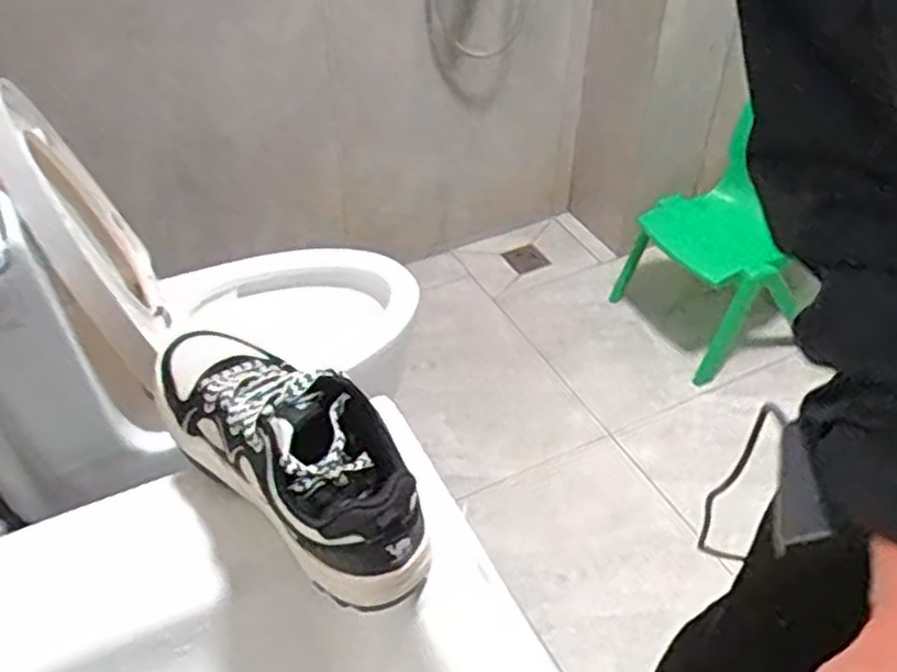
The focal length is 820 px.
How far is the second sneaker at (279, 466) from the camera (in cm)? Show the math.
Edge pixels: (183, 332), (426, 577)
Actual size across the line of sight ≈ 24.7 cm
Size in the image = √((426 − 183)² + (577 − 332)²) = 345 px
Depth = focal length × actual size ÷ size in the image = 820 × 24.7 ÷ 345 = 58.7 cm
